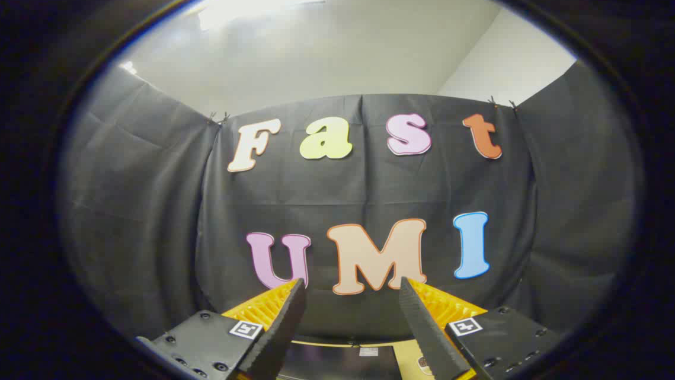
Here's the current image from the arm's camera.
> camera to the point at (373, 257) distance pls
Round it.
67 centimeters
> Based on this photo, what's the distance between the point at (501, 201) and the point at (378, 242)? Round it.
61 centimeters
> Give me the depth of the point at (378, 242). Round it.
69 centimeters
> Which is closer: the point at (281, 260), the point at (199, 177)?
the point at (281, 260)
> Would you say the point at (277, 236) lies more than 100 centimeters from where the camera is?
no
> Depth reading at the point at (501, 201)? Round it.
64 centimeters
